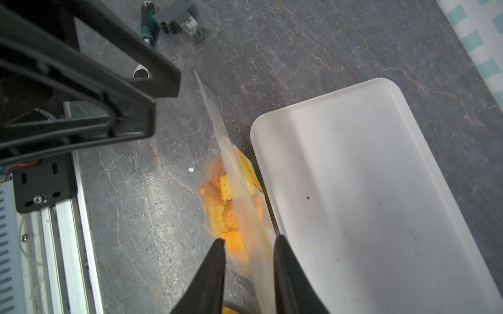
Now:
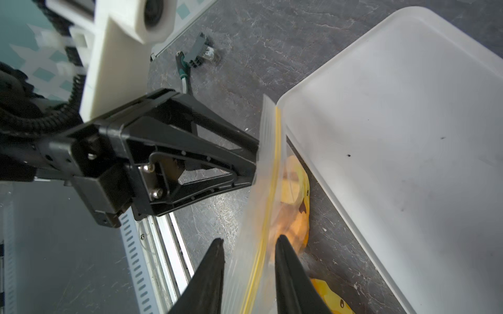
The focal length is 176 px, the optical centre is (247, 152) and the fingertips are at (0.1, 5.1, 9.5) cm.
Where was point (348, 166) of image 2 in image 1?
[304, 207]
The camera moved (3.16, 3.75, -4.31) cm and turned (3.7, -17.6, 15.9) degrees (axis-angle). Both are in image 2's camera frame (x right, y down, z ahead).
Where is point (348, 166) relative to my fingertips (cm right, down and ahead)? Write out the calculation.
In image 1: (304, 207)
Lens distortion: small
Without the rotation = (304, 207) rotated by (-3.7, 17.6, -15.9) degrees = (393, 201)
Disparity in x = 393 - 348 = 45 px
Pixels from centre = 393 - 247 = 146 px
Depth = (focal length * move right - pixels from centre * move ahead) / disparity = (176 * 3.16 - 146 * (-4.31)) / 45 = (556.16 - (-629.26)) / 45 = 1185.42 / 45 = 26.3 cm
Right of the camera = (x - centre x) * depth / focal length = (348 - 247) * 26.3 / 176 = 15.1 cm
Down from the camera = (y - centre y) * depth / focal length = (166 - 152) * 26.3 / 176 = 2.1 cm
From the fingertips = (right, down, depth) - fingertips = (15.1, 2.1, 26.3) - (0.1, 5.1, 9.5) = (15.0, -3.0, 16.8) cm
Between the fingers? no
